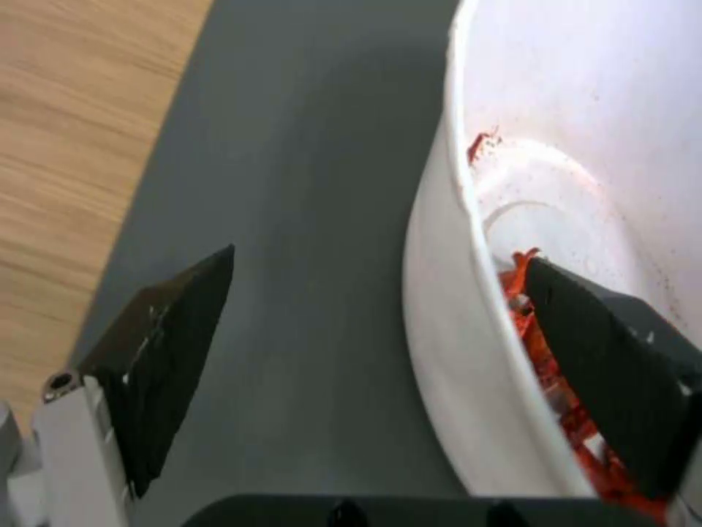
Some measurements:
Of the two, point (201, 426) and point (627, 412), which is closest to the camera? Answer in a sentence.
It's point (627, 412).
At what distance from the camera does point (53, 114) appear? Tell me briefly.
19.2 cm, roughly.
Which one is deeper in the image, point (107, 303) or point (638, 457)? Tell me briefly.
Point (107, 303), by depth.
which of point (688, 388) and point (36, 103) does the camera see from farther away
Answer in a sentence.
The farther one is point (36, 103).
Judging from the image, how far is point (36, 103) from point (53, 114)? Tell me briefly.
Somewhere around 1.0 cm.
